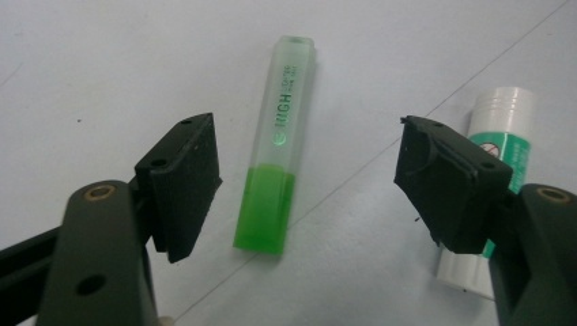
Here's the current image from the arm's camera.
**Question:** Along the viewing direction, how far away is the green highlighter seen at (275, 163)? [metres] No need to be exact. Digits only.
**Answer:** 0.14

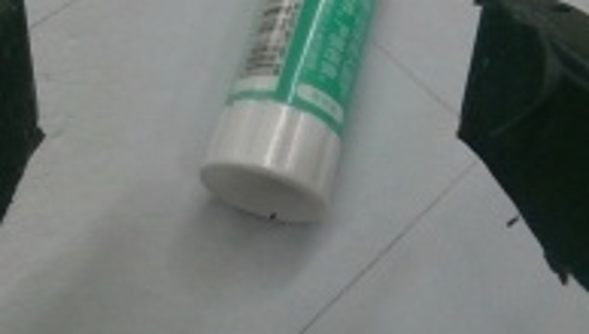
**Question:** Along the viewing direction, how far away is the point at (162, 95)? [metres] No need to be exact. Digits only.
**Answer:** 0.15

